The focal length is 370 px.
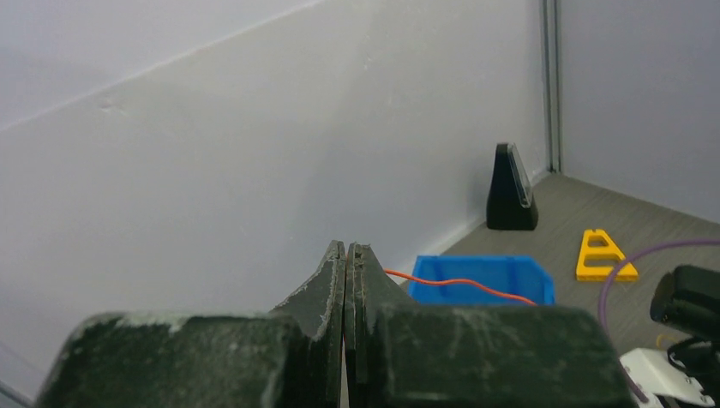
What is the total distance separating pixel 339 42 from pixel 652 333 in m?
0.690

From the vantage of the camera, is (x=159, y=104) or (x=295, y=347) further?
(x=159, y=104)

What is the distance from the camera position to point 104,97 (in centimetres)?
48.7

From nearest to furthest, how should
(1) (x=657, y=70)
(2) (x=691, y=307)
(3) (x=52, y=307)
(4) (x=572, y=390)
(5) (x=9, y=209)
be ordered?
(4) (x=572, y=390) → (2) (x=691, y=307) → (5) (x=9, y=209) → (3) (x=52, y=307) → (1) (x=657, y=70)

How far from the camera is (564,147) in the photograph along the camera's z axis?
959 mm

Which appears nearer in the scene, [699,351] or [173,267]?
[699,351]

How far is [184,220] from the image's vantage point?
0.595 metres

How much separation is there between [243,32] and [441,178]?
502 millimetres

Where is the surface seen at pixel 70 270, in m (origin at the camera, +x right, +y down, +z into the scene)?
(-0.427, 0.098, 0.539)

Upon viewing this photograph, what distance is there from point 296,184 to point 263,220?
8.7 centimetres

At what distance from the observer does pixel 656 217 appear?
0.760 metres

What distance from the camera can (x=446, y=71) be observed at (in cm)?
74.3

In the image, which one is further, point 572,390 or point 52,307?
point 52,307

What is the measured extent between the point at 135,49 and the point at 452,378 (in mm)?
590

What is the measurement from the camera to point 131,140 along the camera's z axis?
1.705ft

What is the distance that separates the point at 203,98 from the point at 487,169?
649mm

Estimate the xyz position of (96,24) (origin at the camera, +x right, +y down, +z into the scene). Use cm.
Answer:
(-32.9, -22.4, 45.8)

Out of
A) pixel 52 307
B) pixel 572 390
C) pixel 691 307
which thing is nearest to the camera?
pixel 572 390

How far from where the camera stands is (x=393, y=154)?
751 millimetres

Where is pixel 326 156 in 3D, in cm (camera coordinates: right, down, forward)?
(-6.2, -8.7, 67.8)

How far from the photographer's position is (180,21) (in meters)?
0.499

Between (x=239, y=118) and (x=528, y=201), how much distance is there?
2.021ft

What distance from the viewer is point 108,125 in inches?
19.70
